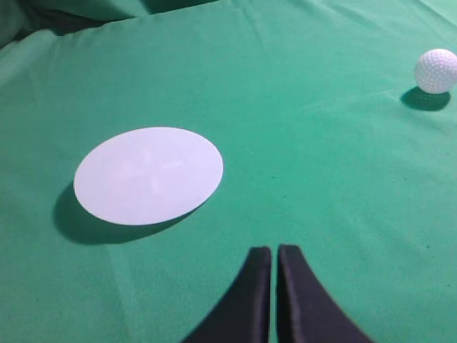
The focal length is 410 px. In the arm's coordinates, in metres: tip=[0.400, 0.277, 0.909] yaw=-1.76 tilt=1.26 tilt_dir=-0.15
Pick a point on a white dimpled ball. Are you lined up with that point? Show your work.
White dimpled ball: pixel (438, 69)
Where the gripper would land if lowered vertically: below the image
Error right in the image: about 0.136 m
Error up in the image: about 0.265 m
Image right, in the arm's axes = (cos(yaw), sin(yaw)) = (cos(-1.76), sin(-1.76)) = (-0.188, -0.982)
Image up, in the arm's axes = (-sin(yaw), cos(yaw)) = (0.982, -0.188)
Move = error right * image right + error up * image up = 0.136 * (-0.188, -0.982) + 0.265 * (0.982, -0.188) = (0.235, -0.183) m
Goal = tip + move = (0.400, 0.277) + (0.235, -0.183) = (0.635, 0.094) m
Distance to move = sqrt(0.235^2 + (-0.183)^2) = 0.298 m
Lined up (within 0.02 m)? 0.298 >= 0.02, so no
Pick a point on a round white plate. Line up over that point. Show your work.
Round white plate: pixel (148, 176)
Where the gripper would land if lowered vertically: below the image
Error right in the image: about -0.118 m
Error up in the image: about 0.186 m
Image right, in the arm's axes = (cos(yaw), sin(yaw)) = (cos(-1.76), sin(-1.76)) = (-0.188, -0.982)
Image up, in the arm's axes = (-sin(yaw), cos(yaw)) = (0.982, -0.188)
Move = error right * image right + error up * image up = -0.118 * (-0.188, -0.982) + 0.186 * (0.982, -0.188) = (0.205, 0.081) m
Goal = tip + move = (0.400, 0.277) + (0.205, 0.081) = (0.605, 0.358) m
Distance to move = sqrt(0.205^2 + 0.081^2) = 0.220 m
Already lined up (within 0.02 m)? 0.220 >= 0.02, so no
